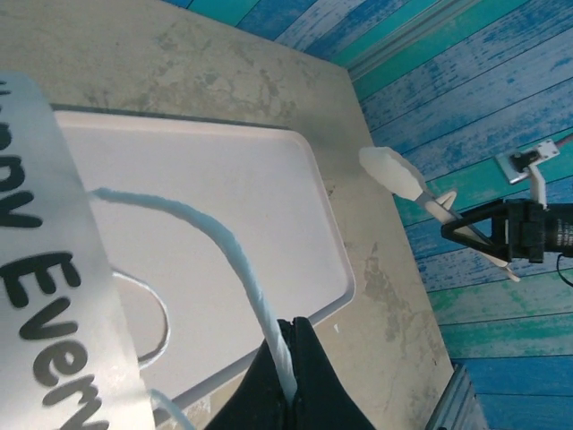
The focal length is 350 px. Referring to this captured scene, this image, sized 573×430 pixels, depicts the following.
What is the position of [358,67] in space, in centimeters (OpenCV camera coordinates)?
(16.5, -34.6, 81.7)

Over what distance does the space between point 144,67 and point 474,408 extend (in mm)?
877

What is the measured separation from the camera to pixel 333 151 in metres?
0.63

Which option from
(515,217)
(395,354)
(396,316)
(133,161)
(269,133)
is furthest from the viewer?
(396,316)

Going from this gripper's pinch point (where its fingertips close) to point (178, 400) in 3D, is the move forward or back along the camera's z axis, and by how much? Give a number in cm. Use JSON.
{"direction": "forward", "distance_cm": 20.2}

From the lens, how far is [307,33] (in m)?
0.65

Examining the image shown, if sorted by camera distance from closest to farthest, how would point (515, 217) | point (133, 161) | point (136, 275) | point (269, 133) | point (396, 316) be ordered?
point (136, 275), point (133, 161), point (515, 217), point (269, 133), point (396, 316)

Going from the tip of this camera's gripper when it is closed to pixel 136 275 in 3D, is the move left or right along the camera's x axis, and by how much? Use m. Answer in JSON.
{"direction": "left", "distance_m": 0.134}

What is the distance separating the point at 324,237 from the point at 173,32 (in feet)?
1.12

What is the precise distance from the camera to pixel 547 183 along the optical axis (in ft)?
2.10

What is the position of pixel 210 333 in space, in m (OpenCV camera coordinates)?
(-0.076, 0.116, 0.342)

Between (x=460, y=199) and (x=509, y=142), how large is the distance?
141 millimetres

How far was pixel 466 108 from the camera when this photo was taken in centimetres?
70.9

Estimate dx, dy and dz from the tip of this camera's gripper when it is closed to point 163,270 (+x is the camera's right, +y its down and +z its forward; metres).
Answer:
(-0.117, 0.018, 0.230)

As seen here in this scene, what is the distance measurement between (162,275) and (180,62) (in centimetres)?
26.1

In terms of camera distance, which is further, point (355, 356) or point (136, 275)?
point (355, 356)

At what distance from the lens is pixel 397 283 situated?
2.174ft

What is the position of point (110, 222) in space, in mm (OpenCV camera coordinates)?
(-154, 6, 302)

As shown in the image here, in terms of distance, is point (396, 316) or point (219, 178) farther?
point (396, 316)

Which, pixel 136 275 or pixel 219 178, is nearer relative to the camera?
pixel 136 275

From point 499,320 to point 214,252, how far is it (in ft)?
2.13

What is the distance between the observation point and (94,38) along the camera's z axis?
13.59 inches

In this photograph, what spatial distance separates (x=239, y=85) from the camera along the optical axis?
49.3cm

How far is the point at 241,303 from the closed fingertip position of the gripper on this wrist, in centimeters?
29.6

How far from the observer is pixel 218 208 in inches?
15.57

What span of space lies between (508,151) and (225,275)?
0.35m

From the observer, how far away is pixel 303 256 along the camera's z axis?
0.48 metres
